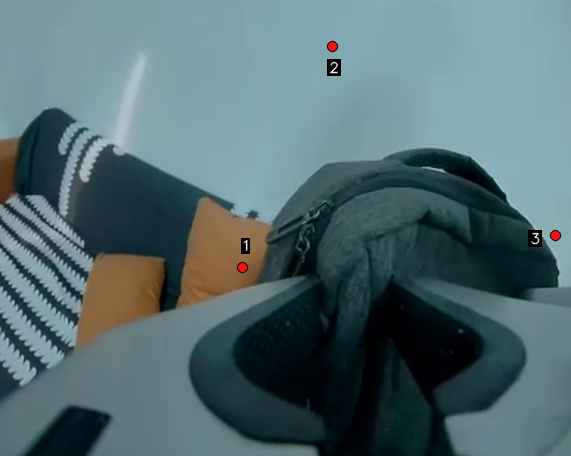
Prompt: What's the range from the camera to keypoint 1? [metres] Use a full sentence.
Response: Measured from the camera, keypoint 1 is 0.472 meters away.

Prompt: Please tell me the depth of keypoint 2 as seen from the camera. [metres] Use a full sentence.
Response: The distance between the lens and keypoint 2 is 0.400 meters.

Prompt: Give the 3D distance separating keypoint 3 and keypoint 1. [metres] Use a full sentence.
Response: A string stretched from keypoint 3 to keypoint 1 would measure 1.228 meters.

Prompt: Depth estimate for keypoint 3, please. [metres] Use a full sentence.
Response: From where the picture was taken, keypoint 3 is about 0.542 meters away.

